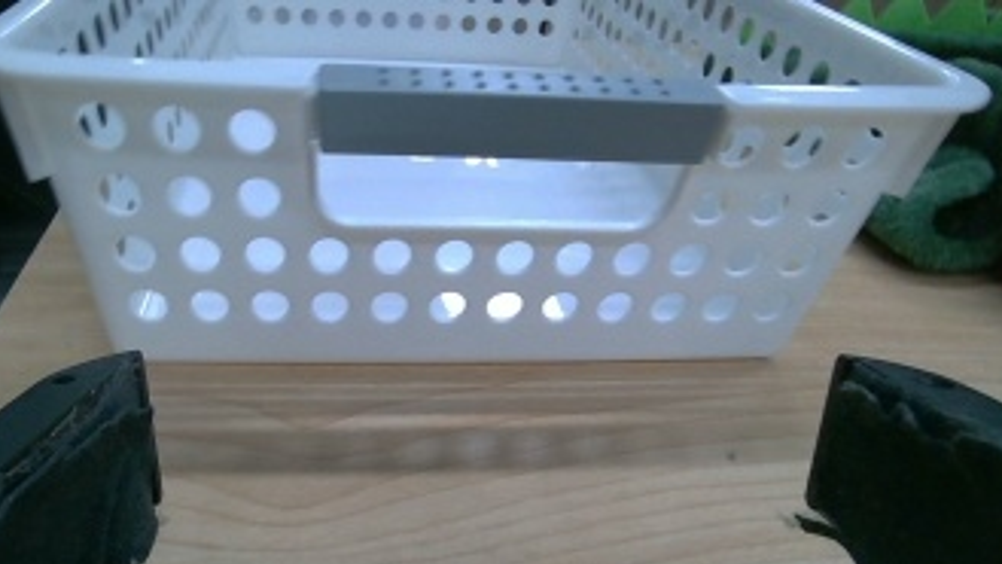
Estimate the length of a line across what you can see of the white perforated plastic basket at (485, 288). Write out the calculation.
Real size ≈ 19.3 cm
Opposite edges: (53, 181), (912, 181)
Size in pixels = 912 − 53 = 859 px
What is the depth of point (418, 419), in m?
0.171
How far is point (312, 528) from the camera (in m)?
0.144
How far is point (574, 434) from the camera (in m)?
0.170
